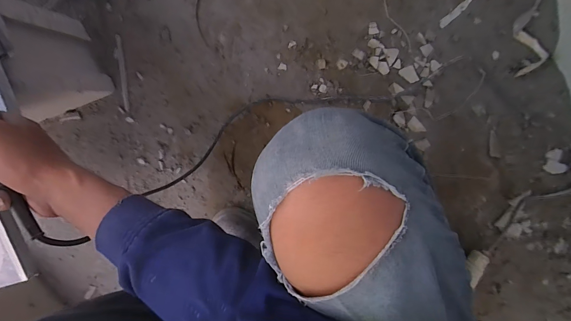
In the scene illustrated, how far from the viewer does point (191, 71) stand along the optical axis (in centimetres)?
60.8

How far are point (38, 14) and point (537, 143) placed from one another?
91.8 cm

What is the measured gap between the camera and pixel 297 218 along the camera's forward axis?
0.191 m

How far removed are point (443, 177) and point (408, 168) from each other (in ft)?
1.547

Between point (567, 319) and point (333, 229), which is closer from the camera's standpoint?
point (333, 229)

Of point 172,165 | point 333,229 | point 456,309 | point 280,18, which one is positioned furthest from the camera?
point 172,165

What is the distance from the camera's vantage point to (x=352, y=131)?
0.203 m

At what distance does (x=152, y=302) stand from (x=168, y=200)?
40.4cm

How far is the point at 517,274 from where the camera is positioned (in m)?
0.648

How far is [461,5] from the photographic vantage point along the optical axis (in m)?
0.579

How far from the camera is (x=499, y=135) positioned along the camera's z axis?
0.600 m

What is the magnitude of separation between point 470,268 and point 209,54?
669mm

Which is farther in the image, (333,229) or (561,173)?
(561,173)

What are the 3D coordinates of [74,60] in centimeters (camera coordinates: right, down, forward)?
(-38.9, -18.5, 55.5)

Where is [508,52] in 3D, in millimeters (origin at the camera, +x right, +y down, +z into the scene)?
(434, -211, 586)

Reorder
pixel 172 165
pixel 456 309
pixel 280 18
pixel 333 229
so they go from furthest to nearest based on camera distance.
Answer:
pixel 172 165, pixel 280 18, pixel 456 309, pixel 333 229

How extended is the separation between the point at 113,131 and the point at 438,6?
70.2 centimetres

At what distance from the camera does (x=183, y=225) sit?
0.951 feet

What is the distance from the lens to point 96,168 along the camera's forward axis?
0.643 m

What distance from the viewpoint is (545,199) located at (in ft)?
1.980

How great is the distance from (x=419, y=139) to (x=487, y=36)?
0.759 ft

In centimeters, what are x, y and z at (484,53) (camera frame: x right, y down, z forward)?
(39.0, -20.9, 58.8)

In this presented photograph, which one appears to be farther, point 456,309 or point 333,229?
point 456,309
